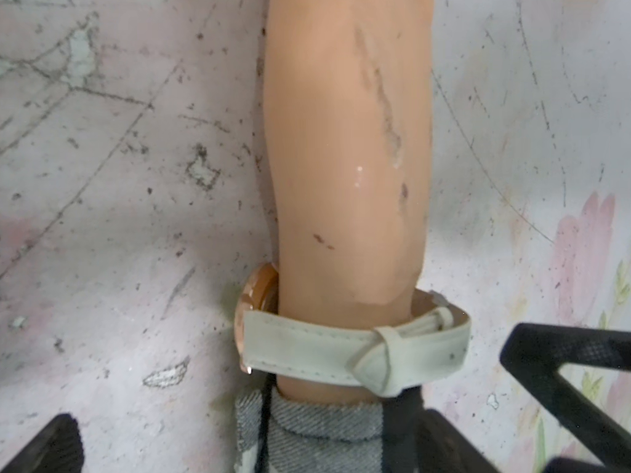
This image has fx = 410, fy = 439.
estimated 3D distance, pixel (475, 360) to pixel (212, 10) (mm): 234
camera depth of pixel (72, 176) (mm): 100
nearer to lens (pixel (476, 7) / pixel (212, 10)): pixel (212, 10)
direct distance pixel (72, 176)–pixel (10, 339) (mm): 43
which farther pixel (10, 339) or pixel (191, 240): pixel (191, 240)
